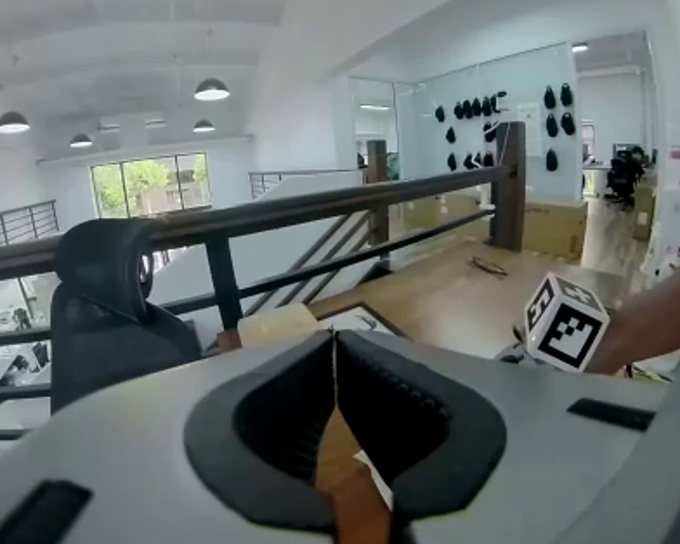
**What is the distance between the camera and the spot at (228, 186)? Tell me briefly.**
In this image, the depth of the spot at (228, 186) is roughly 5.21 metres.

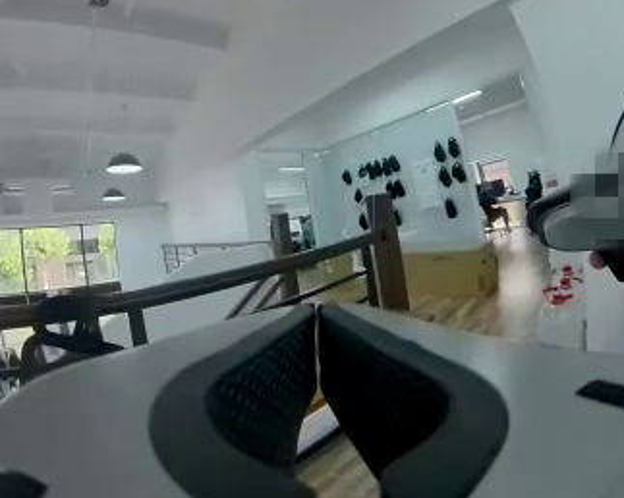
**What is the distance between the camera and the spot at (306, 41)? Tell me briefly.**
In this image, the depth of the spot at (306, 41) is roughly 2.12 metres.

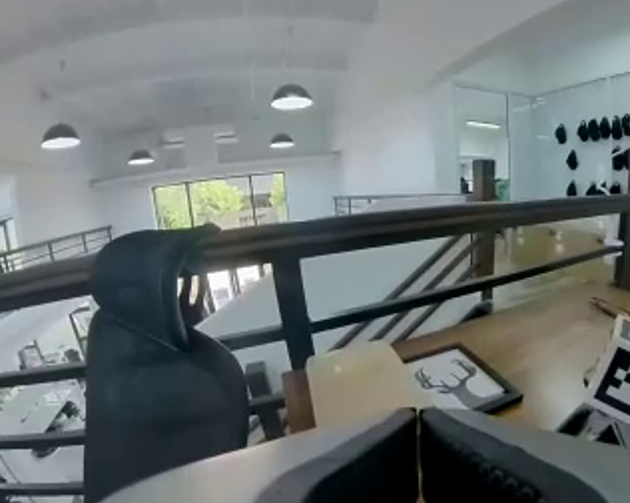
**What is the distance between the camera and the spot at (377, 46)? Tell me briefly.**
In this image, the depth of the spot at (377, 46) is roughly 3.63 metres.

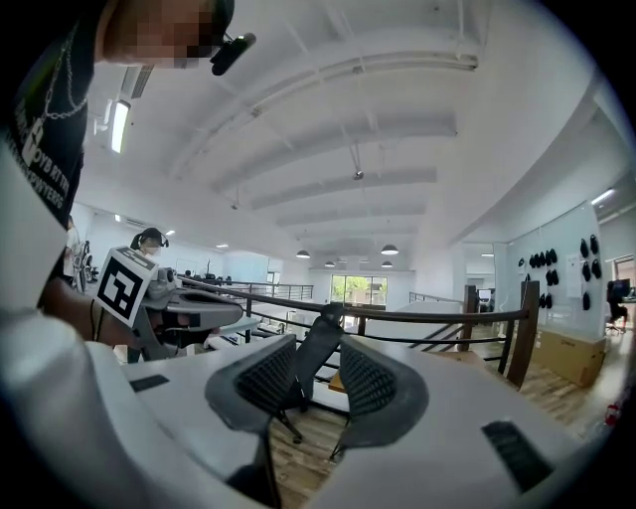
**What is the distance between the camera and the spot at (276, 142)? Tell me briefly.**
In this image, the depth of the spot at (276, 142) is roughly 2.28 metres.

